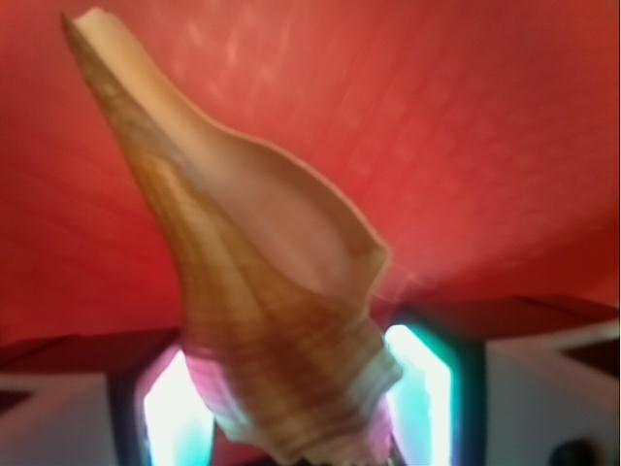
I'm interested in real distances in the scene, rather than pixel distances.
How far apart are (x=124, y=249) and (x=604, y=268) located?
0.12 meters

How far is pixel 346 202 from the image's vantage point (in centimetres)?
6.0

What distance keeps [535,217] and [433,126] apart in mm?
35

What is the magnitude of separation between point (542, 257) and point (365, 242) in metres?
0.05

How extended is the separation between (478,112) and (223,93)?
0.160 feet

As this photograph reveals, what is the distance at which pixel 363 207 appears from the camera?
0.204ft

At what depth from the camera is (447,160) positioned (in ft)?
0.21

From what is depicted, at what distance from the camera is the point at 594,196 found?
73 mm

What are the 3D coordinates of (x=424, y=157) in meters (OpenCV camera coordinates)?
(0.025, -0.016, 0.062)

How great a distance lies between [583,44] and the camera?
6.0 centimetres

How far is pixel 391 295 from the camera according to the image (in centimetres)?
7.0

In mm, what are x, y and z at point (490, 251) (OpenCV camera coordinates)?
(45, 3, 71)

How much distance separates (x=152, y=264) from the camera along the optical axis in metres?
0.06

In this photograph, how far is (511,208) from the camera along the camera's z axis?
2.71 inches

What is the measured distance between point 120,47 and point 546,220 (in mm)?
94

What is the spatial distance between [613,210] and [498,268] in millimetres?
39

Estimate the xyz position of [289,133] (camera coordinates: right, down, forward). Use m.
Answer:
(-0.001, -0.018, 0.056)

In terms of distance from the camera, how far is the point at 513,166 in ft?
0.22
